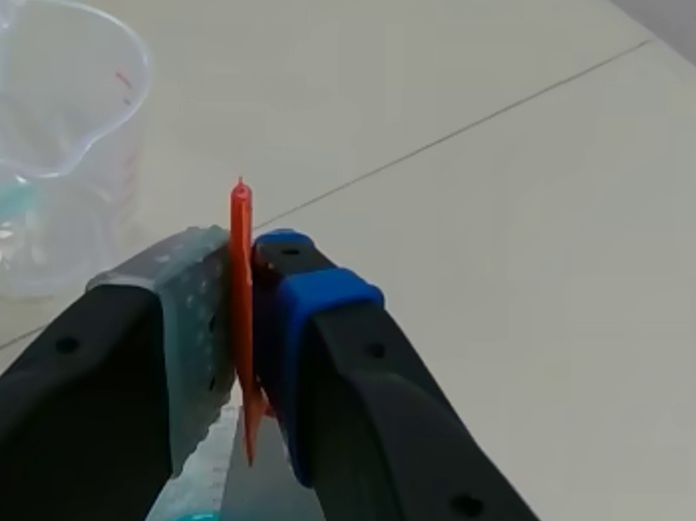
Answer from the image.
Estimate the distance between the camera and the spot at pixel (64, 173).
Approximately 9.4 in.
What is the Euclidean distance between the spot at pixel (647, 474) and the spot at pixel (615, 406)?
Approximately 1.2 in.
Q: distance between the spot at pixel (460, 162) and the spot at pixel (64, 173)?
Approximately 8.7 in.
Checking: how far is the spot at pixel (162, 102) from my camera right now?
Approximately 15.2 in.
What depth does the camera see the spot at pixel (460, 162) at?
Approximately 15.8 in.
